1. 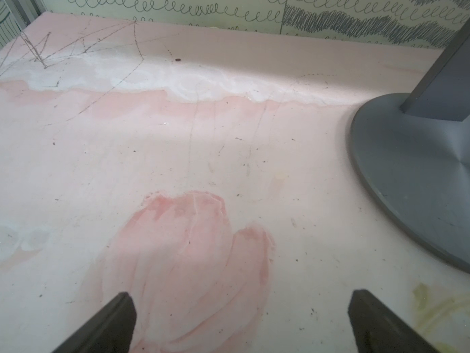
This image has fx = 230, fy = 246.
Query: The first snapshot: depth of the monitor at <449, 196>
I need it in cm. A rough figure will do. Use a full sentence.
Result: The monitor at <449, 196> lies at roughly 19 centimeters from the camera.
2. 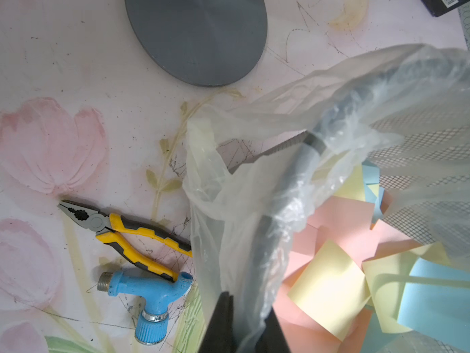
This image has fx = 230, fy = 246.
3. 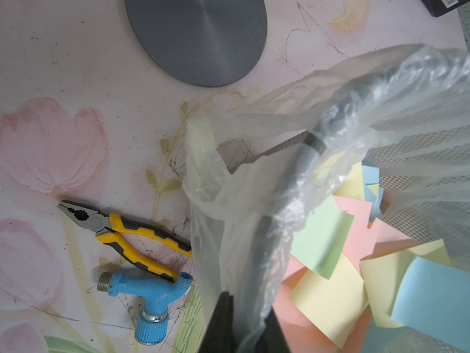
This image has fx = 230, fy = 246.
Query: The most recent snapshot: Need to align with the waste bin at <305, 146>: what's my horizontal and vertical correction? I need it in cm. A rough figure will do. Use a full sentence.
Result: Centering the claw on the waste bin at <305, 146> means moving it 2 centimeters to the right and 6 centimeters up.
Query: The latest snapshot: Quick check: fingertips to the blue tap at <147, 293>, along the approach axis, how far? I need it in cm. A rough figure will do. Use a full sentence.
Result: The blue tap at <147, 293> lies ahead of the gripper tips, along the gripper axis, by 13 centimeters.
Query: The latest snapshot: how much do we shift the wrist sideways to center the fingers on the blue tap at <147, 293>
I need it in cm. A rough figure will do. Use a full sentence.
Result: The side offset from the fingertips to the blue tap at <147, 293> works out to 12 centimeters to the left.
